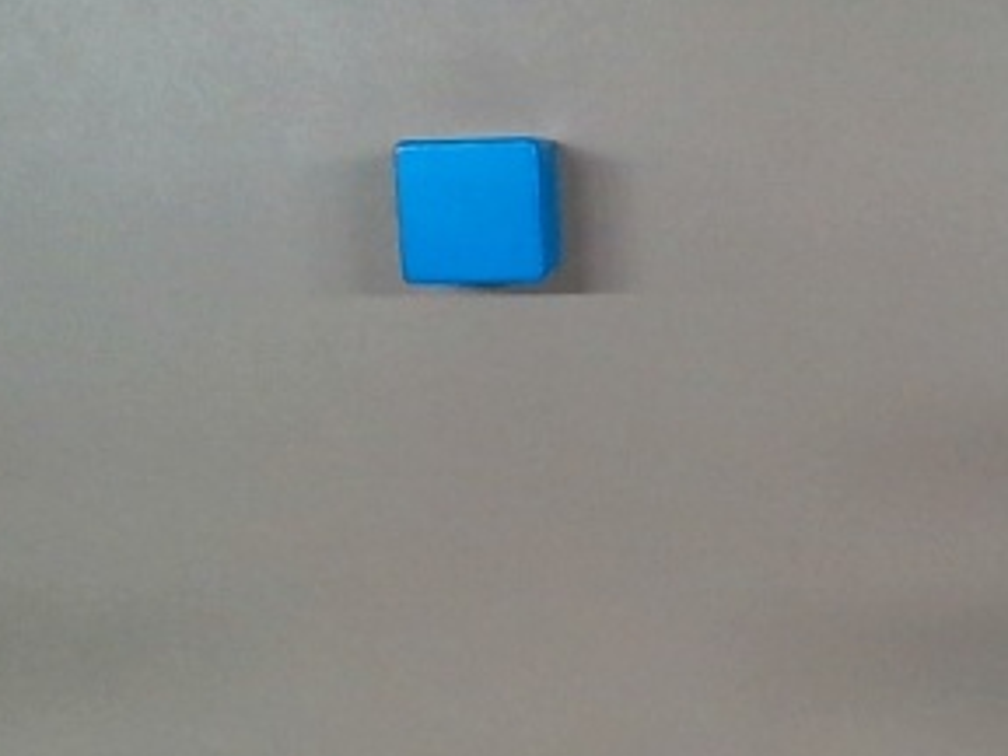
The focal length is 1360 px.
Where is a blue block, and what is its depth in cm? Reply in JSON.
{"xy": [481, 201], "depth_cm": 46.4}
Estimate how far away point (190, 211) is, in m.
0.517
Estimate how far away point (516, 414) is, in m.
0.530
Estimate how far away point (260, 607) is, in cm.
54.9
